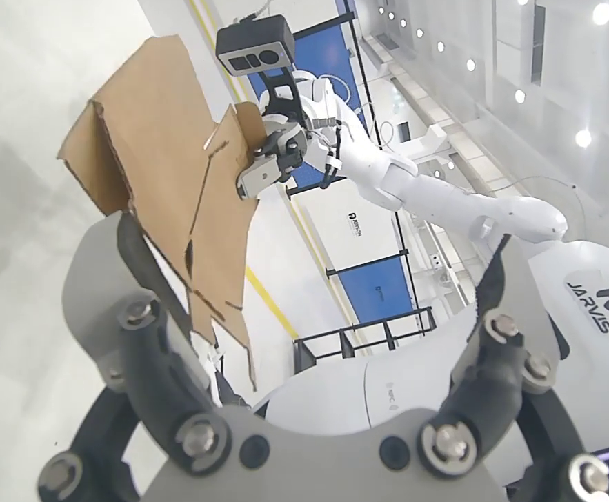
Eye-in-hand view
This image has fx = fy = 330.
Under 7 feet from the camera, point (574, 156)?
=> no
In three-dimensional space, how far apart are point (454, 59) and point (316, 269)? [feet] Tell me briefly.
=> approx 15.2 feet
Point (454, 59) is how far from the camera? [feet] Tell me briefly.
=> 17.8 feet, roughly.
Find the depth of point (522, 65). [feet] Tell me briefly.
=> 13.6 feet or so.
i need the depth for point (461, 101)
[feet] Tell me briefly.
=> Close to 18.9 feet.
